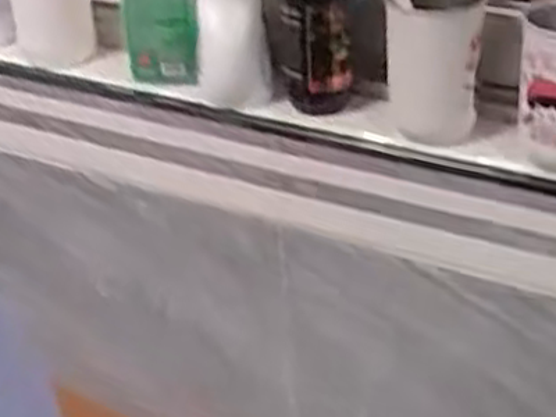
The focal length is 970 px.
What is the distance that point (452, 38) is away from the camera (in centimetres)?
74.5

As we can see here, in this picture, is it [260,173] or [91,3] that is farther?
[91,3]

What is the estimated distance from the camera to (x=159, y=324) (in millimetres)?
1089

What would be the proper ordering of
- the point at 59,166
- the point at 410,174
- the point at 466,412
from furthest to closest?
1. the point at 59,166
2. the point at 466,412
3. the point at 410,174

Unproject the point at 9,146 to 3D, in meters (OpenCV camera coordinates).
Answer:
(-0.280, -0.065, 1.030)

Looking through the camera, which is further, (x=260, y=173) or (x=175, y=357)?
(x=175, y=357)

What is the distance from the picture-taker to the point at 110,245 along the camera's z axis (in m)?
1.06

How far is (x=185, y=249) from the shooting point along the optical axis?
997 mm

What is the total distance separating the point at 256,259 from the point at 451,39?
0.31 metres

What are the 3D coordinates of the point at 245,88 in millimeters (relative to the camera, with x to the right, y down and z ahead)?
(-29, -107, 867)

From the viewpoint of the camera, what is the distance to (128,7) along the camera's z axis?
0.90m

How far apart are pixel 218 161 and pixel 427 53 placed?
0.22 meters

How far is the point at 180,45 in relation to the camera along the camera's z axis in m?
0.89

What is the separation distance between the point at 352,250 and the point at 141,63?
264mm

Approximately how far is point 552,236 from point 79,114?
1.536ft

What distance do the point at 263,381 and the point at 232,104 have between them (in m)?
0.32

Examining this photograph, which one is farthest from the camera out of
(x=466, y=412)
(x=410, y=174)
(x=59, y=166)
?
(x=59, y=166)

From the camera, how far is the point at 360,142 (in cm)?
81.9

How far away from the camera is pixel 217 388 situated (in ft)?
3.55

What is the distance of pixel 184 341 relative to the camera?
1.08m

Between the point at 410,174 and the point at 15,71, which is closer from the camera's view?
the point at 410,174

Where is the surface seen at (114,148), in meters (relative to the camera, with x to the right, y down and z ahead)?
(-0.158, -0.059, 0.955)

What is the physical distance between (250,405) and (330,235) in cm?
27.7
